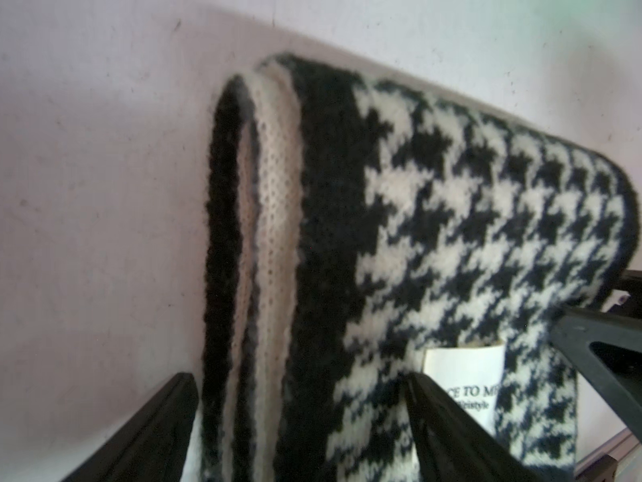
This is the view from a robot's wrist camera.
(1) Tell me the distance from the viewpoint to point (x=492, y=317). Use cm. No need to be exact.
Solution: 11 centimeters.
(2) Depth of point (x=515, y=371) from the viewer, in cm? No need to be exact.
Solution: Its depth is about 13 centimeters.
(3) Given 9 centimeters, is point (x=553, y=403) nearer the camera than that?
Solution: No.
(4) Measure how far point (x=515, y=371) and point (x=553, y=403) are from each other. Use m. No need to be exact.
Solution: Best guess: 0.05 meters.
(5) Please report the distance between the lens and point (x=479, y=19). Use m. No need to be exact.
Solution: Depth: 0.15 meters.
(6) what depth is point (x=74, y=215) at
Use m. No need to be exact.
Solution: 0.07 meters.
